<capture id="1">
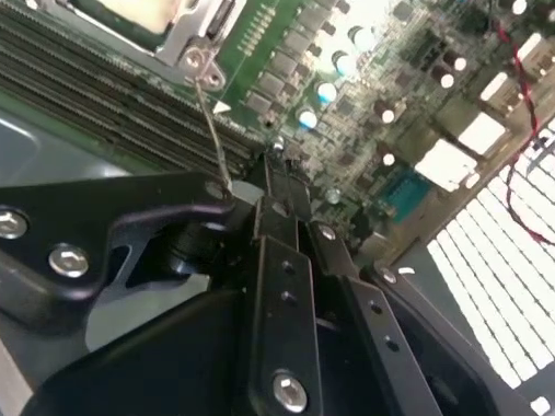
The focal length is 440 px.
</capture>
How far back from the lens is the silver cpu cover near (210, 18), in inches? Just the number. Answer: 6.8
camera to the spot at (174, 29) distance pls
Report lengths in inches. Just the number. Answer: 6.8
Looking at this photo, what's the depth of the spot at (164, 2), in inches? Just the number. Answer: 6.6
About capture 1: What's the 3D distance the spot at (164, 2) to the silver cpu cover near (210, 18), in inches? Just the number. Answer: 0.7
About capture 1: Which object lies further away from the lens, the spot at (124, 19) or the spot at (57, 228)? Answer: spot at (124, 19)
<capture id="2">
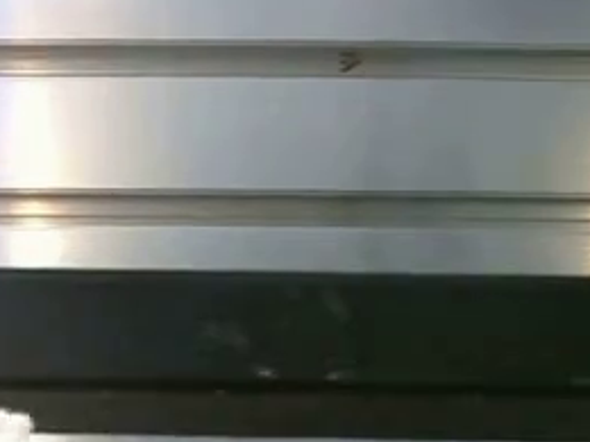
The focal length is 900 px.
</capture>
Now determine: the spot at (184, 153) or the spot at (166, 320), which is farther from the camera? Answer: spot at (184, 153)
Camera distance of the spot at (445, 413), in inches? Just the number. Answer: 2.6
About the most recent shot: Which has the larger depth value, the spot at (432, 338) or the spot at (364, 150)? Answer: spot at (364, 150)
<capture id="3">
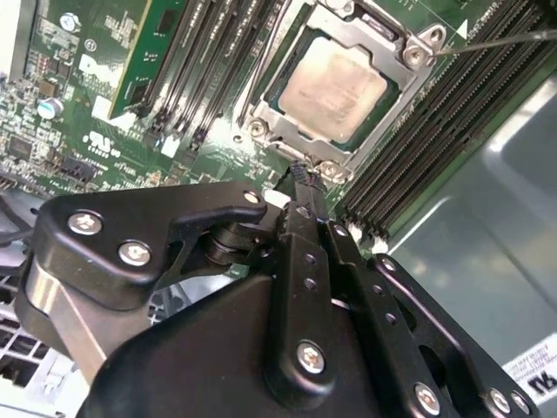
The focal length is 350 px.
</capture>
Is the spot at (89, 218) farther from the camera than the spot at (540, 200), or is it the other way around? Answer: spot at (540, 200)
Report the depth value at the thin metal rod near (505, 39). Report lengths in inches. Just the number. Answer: 6.2
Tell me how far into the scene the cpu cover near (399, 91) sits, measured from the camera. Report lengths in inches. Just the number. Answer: 6.7
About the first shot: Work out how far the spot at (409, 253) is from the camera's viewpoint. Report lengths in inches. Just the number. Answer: 8.3
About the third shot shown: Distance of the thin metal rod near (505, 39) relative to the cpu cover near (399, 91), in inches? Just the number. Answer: 2.0
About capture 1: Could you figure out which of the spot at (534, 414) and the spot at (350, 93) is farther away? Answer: spot at (350, 93)
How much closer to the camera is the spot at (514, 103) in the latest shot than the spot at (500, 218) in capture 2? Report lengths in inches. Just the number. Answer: 2.9
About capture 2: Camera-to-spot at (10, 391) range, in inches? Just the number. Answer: 2.5
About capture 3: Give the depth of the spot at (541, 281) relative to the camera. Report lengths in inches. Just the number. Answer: 5.3
